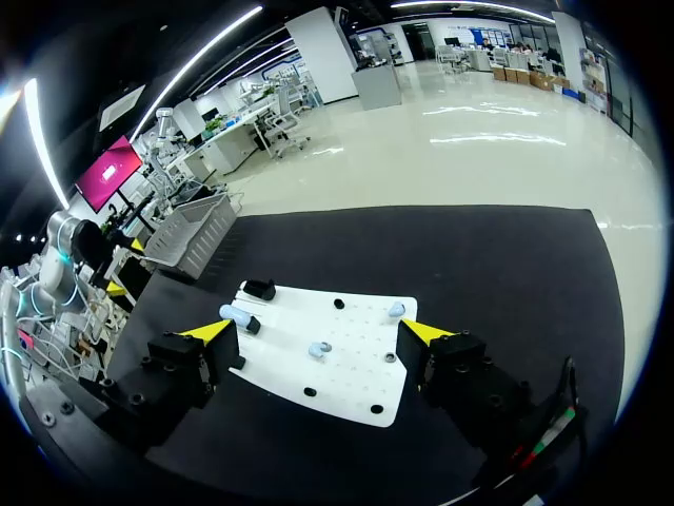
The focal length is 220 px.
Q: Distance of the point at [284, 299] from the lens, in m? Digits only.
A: 0.330
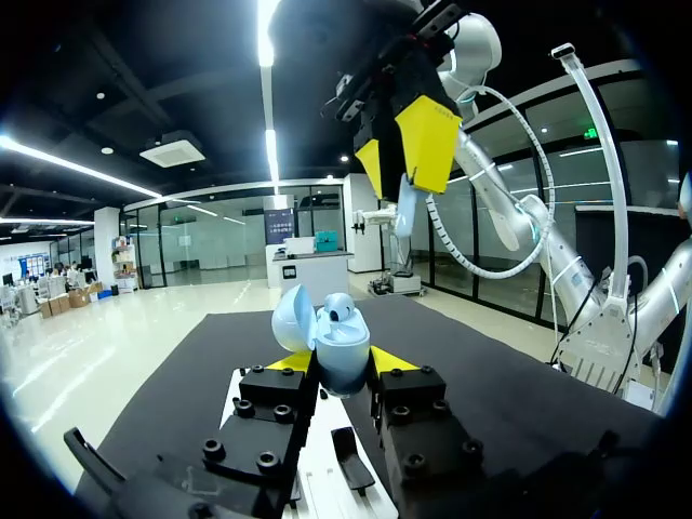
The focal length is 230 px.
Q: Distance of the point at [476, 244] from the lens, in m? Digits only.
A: 2.606
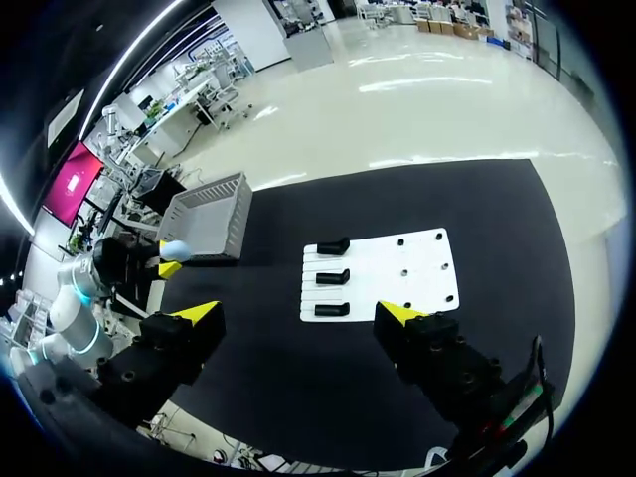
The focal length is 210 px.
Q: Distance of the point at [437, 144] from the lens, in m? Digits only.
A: 1.320
